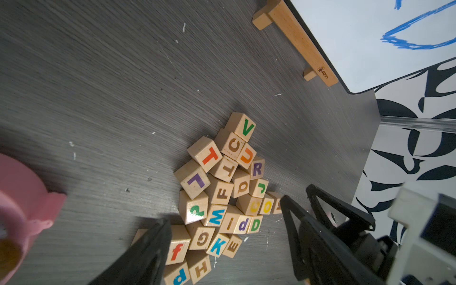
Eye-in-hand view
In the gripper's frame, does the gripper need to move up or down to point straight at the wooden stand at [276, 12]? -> up
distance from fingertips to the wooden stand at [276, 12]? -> 9.0 in
